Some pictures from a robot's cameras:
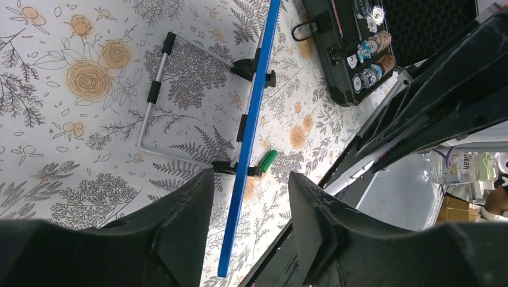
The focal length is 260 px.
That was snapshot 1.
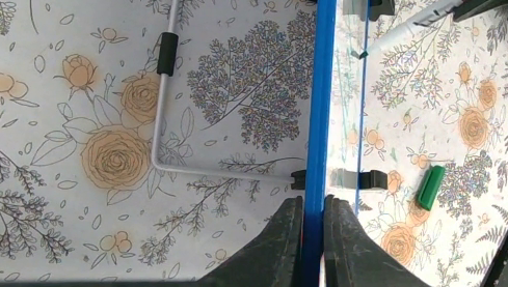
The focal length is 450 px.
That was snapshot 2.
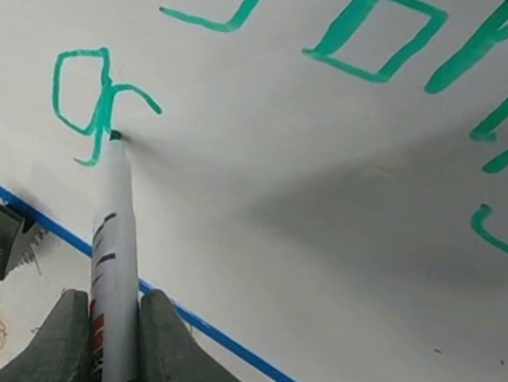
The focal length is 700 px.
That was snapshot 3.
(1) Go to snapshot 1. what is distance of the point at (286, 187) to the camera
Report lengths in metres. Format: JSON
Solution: {"estimate_m": 0.450}
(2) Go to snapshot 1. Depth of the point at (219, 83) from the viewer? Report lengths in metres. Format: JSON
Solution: {"estimate_m": 0.365}
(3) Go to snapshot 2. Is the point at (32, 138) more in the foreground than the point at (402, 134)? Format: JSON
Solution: {"estimate": true}
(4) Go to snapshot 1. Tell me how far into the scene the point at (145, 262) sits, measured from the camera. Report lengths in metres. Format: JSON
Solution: {"estimate_m": 0.060}
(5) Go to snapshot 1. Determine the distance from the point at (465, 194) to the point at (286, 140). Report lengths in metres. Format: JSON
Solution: {"estimate_m": 1.468}
